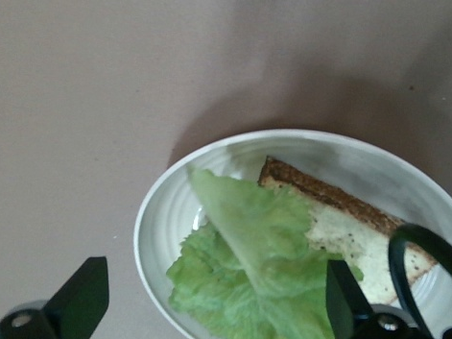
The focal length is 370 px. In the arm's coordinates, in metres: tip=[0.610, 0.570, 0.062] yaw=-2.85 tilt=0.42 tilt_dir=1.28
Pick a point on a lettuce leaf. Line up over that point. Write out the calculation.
Lettuce leaf: at (251, 270)
Spot straight below the gripper: (228, 246)
Offset right in the image: about 0.013 m
Offset up in the image: about -0.007 m
Image right, in the arm's axes = (cos(yaw), sin(yaw)) = (cos(-2.85), sin(-2.85)) = (-0.958, -0.287)
Image up, in the arm's axes = (-sin(yaw), cos(yaw)) = (0.287, -0.958)
Move = offset right * image right + offset up * image up = 0.013 * (-0.958, -0.287) + (-0.007) * (0.287, -0.958) = (-0.014, 0.003) m
Target = tip + move = (0.610, 0.570) + (-0.014, 0.003) = (0.596, 0.573) m
Length of the move = sqrt((-0.014)^2 + 0.003^2) = 0.014 m
Already lined up (within 0.02 m)? 0.014 < 0.02, so yes
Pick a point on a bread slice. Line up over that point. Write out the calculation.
Bread slice: at (358, 222)
Spot straight below the gripper: (228, 246)
Offset right in the image: about 0.062 m
Offset up in the image: about -0.007 m, after correcting for the viewing angle (in raw pixels, the point is above the landing spot)
Image right, in the arm's axes = (cos(yaw), sin(yaw)) = (cos(-2.85), sin(-2.85)) = (-0.958, -0.287)
Image up, in the arm's axes = (-sin(yaw), cos(yaw)) = (0.287, -0.958)
Move = offset right * image right + offset up * image up = 0.062 * (-0.958, -0.287) + (-0.007) * (0.287, -0.958) = (-0.061, -0.011) m
Target = tip + move = (0.610, 0.570) + (-0.061, -0.011) = (0.549, 0.559) m
Length of the move = sqrt((-0.061)^2 + (-0.011)^2) = 0.062 m
Already lined up (within 0.02 m)? 0.062 >= 0.02, so no
